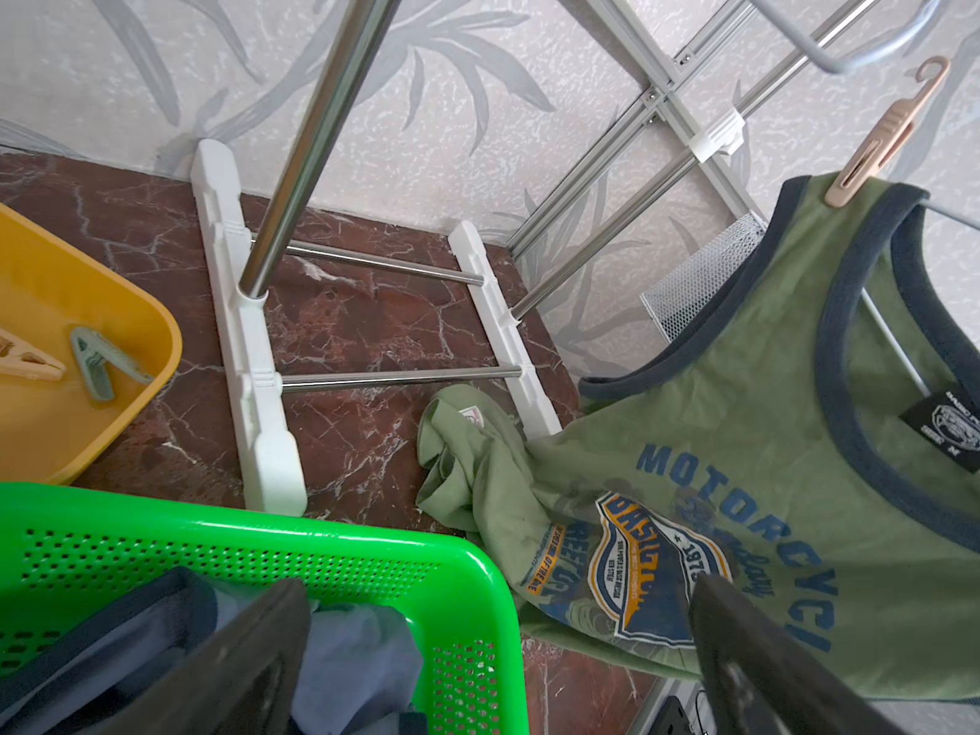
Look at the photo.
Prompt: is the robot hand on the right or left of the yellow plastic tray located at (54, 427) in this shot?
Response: right

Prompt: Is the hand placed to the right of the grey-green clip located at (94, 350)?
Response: yes

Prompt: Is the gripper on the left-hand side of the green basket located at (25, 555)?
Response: no

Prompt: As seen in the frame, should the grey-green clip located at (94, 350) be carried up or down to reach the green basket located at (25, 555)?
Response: down

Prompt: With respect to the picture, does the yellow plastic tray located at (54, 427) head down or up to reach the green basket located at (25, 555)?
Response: down

